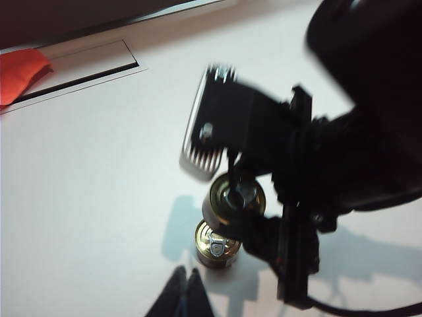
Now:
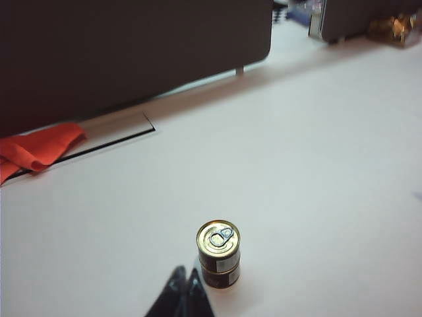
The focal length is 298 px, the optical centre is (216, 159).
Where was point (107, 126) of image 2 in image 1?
[79, 55]
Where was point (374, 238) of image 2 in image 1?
[387, 217]
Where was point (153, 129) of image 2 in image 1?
[136, 63]
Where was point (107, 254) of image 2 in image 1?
[85, 225]
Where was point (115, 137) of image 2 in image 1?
[89, 72]
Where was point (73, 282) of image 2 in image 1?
[46, 257]
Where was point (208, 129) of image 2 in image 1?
[202, 68]
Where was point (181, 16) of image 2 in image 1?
out of view
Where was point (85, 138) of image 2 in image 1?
[51, 71]
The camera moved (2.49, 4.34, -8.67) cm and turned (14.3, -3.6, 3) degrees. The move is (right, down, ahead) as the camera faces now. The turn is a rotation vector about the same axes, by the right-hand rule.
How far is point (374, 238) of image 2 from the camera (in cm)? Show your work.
Same point in image 1: (387, 217)
Lens distortion: small
Corrected for the turn = (387, 217) rotated by (-14.3, 3.6, -3) degrees = (434, 293)
Shift in x = 434 - 374 = 60 px
Pixels from centre = 434 - 216 = 218 px
Depth = (focal length × move right - pixels from centre × move ahead) / shift = (298 × 2.49 - 218 × (-8.67)) / 60 = (742.02 - (-1890.06)) / 60 = 2632.08 / 60 = 43.9 cm
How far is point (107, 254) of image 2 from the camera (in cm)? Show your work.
Same point in image 1: (85, 225)
Lens distortion: small
Corrected for the turn = (85, 225) rotated by (-14.3, 3.6, -3) degrees = (102, 314)
Shift in y = 314 - 254 = 60 px
Pixels from centre = 314 - 159 = 155 px
Depth = (focal length × move down - pixels from centre × move ahead) / shift = (298 × 4.34 - 155 × (-8.67)) / 60 = (1293.32 - (-1343.85)) / 60 = 2637.17 / 60 = 44.0 cm
